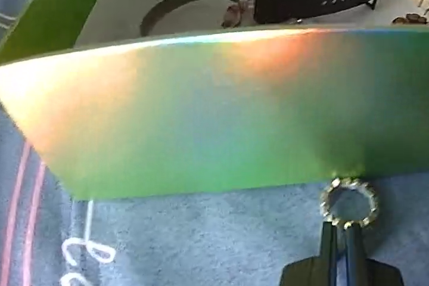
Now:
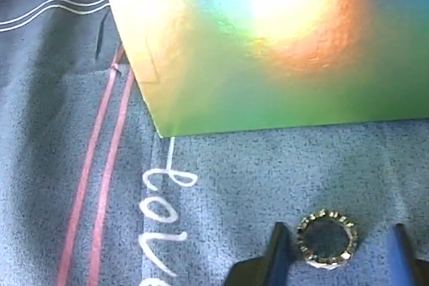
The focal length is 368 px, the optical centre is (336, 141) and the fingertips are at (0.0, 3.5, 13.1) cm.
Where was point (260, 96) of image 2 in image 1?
[180, 158]
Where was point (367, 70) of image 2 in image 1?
[306, 129]
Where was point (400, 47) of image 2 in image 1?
[346, 104]
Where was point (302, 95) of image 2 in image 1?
[229, 157]
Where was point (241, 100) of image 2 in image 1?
[159, 164]
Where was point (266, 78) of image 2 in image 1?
[187, 140]
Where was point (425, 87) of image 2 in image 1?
[374, 144]
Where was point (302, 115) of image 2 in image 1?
[229, 177]
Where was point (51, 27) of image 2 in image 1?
out of view
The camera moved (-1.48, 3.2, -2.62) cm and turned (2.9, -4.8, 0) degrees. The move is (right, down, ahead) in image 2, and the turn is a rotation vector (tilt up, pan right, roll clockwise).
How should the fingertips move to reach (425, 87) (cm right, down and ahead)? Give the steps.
Match in image 1: (374, 144)
Lens distortion: small
Corrected for the turn = (374, 144) rotated by (-2.9, 4.8, 0) degrees = (406, 163)
Shift in y = 163 - 87 = 76 px
Pixels from centre = 163 - 141 = 22 px
Depth = (focal length * move down - pixels from centre * move ahead) / shift = (368 * 3.2 - 22 * (-2.62)) / 76 = (1177.6 - (-57.64)) / 76 = 1235.24 / 76 = 16.3 cm
Right of the camera ≈ 4.1 cm
Down from the camera ≈ -2.4 cm
From the fingertips = (right, down, depth) - fingertips = (4.1, -2.4, 16.3) - (0.0, 3.5, 13.1) = (4.1, -5.9, 3.2) cm
Between the fingers? no
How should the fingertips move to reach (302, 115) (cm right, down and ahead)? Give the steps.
Match in image 1: (229, 177)
Lens distortion: small
Corrected for the turn = (229, 177) rotated by (-2.9, 4.8, 0) degrees = (261, 195)
Shift in y = 195 - 115 = 80 px
Pixels from centre = 195 - 141 = 54 px
Depth = (focal length * move down - pixels from centre * move ahead) / shift = (368 * 3.2 - 54 * (-2.62)) / 80 = (1177.6 - (-141.48)) / 80 = 1319.08 / 80 = 16.5 cm
Right of the camera = (x - centre x) * depth / focal length = (302 - 336) * 16.5 / 368 = -1.5 cm
Down from the camera = (y - centre y) * depth / focal length = (115 - 141) * 16.5 / 368 = -1.2 cm
From the fingertips = (right, down, depth) - fingertips = (-1.5, -1.2, 16.5) - (0.0, 3.5, 13.1) = (-1.5, -4.7, 3.4) cm
Between the fingers? no
